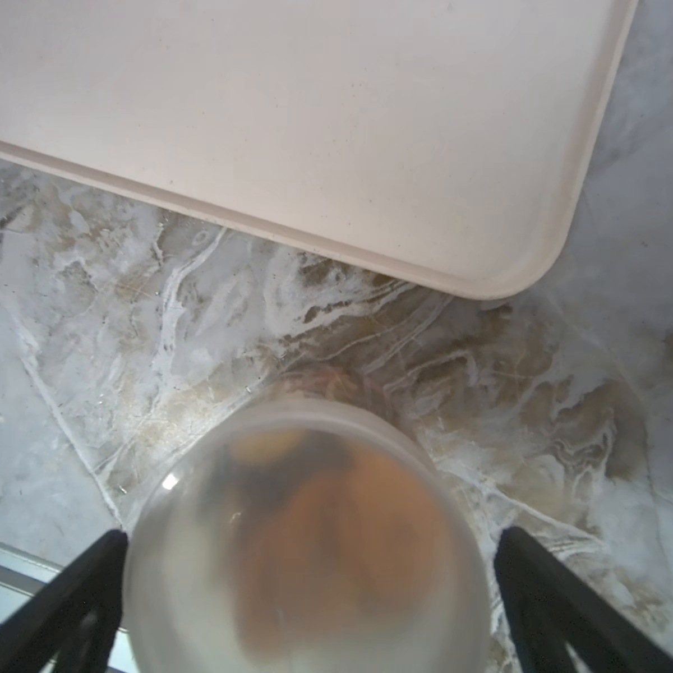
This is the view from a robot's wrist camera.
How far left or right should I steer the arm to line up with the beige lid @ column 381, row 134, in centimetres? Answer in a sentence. The TCP must translate sideways to align with the beige lid @ column 381, row 134, by 3 cm to the right.
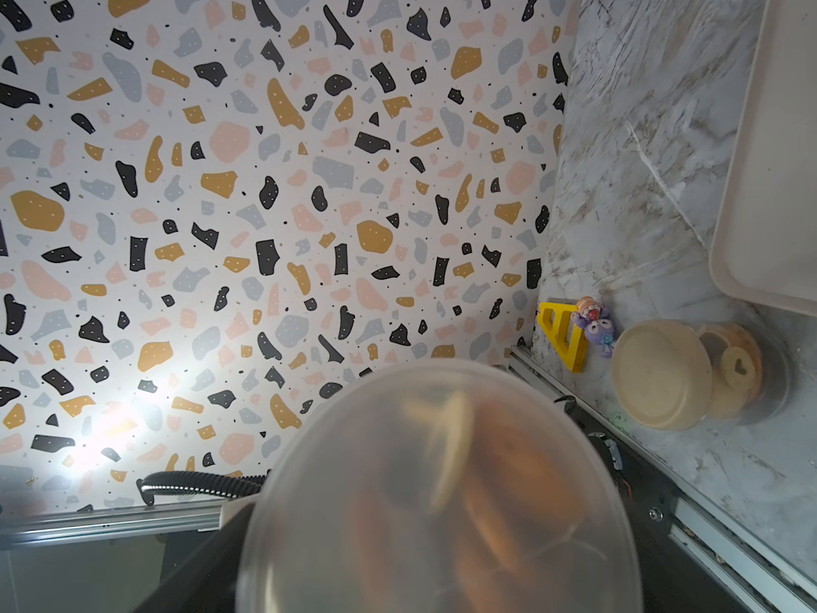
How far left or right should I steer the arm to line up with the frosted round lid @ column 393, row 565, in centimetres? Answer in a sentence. The TCP must translate sideways to align with the frosted round lid @ column 393, row 565, by 1 cm to the left.
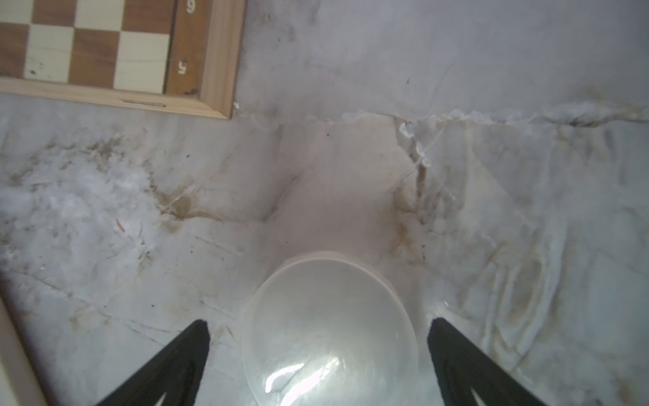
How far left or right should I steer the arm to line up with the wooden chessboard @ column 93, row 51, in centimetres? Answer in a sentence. The TCP must translate sideways to align with the wooden chessboard @ column 93, row 51, by 11 cm to the left.
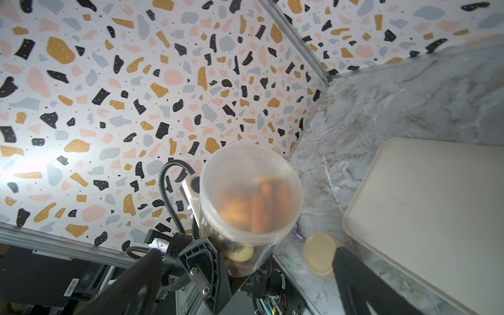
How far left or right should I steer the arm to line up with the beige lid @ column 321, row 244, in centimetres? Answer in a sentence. The TCP must translate sideways to align with the beige lid @ column 321, row 244, by 15 cm to the right.
